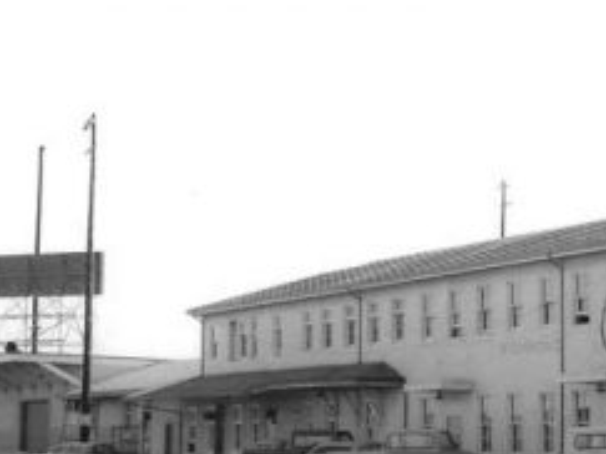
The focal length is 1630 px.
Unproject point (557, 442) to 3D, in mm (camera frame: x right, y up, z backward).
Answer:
(6808, -5782, -43104)

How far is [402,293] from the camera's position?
170 feet

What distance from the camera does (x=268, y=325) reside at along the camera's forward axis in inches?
2377

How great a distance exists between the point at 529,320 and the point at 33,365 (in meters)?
30.3

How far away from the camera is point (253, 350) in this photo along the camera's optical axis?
6133cm

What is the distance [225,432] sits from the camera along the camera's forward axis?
59.2 metres

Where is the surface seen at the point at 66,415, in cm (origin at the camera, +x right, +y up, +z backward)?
(-996, -795, -6930)

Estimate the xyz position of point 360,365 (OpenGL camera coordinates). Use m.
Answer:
(1.83, -4.44, -52.15)

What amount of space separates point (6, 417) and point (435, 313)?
3031 cm

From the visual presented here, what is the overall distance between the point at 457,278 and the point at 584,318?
6.61m

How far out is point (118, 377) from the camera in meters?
71.3

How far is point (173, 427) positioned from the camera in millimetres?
62466

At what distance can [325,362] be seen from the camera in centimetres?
5590

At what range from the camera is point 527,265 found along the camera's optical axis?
4542cm

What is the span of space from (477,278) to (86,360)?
1639cm

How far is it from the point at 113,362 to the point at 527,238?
32.4 meters

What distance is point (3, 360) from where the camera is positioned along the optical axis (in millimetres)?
69692
